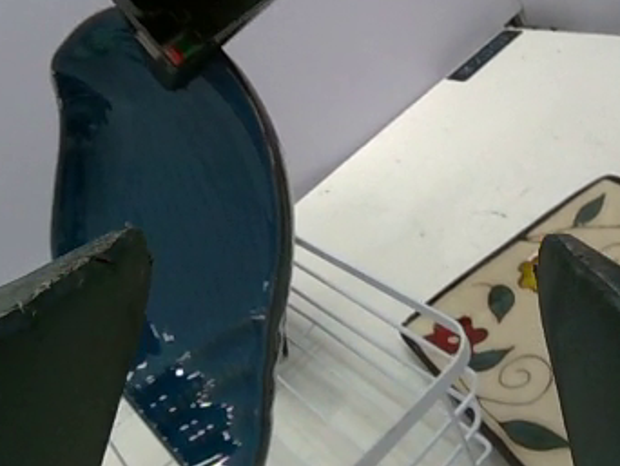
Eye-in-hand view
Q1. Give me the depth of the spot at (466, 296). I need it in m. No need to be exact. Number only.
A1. 0.53

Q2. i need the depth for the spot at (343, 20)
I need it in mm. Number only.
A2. 746

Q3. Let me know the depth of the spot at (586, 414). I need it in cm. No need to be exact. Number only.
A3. 12

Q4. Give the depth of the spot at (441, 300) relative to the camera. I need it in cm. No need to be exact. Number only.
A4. 53

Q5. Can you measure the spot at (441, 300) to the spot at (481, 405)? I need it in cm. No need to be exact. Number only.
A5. 10

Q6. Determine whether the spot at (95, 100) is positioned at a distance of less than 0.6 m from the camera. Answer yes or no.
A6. Yes

